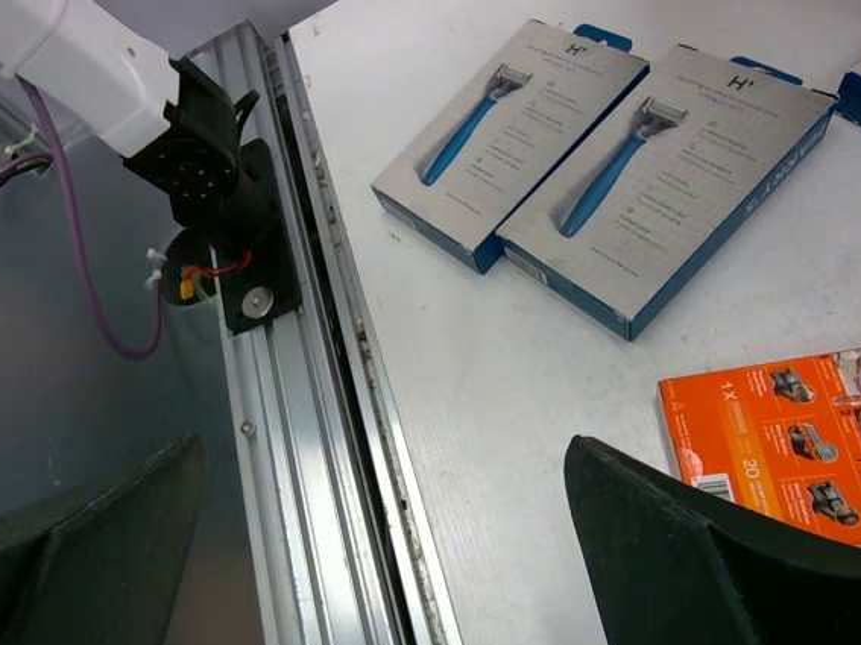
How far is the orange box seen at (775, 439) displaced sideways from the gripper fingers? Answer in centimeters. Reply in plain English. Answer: To be in line with the orange box seen at (775, 439), the fingertips should slide 20.6cm right.
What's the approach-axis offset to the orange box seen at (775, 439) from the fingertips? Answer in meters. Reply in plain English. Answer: The fingertips would draw even with the orange box seen at (775, 439) after a forward move of 0.086m.
